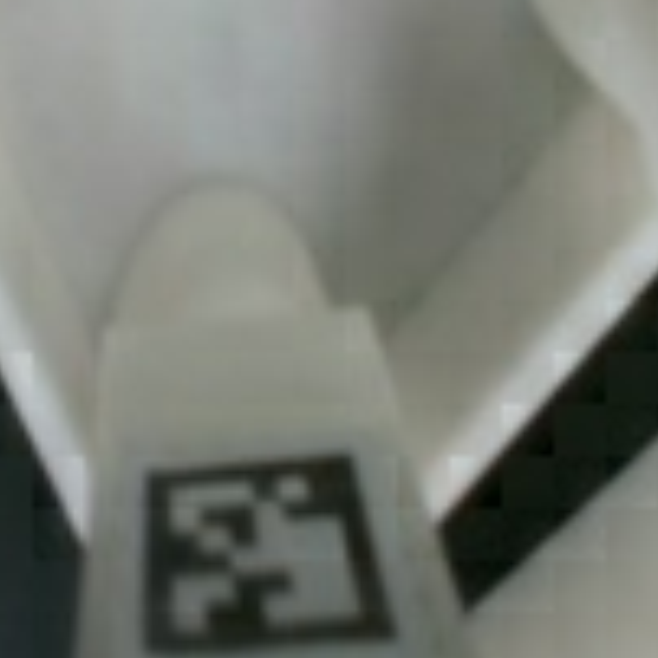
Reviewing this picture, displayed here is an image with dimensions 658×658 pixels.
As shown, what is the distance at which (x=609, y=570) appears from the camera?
159 millimetres

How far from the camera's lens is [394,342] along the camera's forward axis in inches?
6.03

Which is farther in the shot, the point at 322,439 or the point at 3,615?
the point at 3,615

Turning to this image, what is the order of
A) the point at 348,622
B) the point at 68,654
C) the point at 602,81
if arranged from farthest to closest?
1. the point at 68,654
2. the point at 602,81
3. the point at 348,622

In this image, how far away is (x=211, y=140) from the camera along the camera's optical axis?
0.143 meters

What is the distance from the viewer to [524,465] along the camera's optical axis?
0.165 meters

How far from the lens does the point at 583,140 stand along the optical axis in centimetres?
14.8

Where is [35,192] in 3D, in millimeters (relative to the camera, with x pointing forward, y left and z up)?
(140, 41, 11)

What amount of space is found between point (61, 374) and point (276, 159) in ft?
0.121

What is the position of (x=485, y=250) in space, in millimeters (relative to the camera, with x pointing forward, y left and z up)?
(150, -22, 6)

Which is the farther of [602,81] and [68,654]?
[68,654]

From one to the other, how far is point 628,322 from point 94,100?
0.083 meters

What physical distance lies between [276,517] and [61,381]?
0.168 feet

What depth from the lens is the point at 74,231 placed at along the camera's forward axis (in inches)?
5.58

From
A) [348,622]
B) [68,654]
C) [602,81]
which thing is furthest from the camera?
[68,654]

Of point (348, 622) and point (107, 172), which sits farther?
point (107, 172)

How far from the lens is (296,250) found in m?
0.146

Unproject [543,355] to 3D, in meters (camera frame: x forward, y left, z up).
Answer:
(0.131, -0.026, -0.002)

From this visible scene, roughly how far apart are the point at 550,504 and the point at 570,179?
35mm

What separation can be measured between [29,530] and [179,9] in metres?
0.050

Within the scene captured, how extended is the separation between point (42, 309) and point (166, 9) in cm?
2.9

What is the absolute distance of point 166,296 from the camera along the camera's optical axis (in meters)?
0.139

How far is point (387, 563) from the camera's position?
0.262 ft
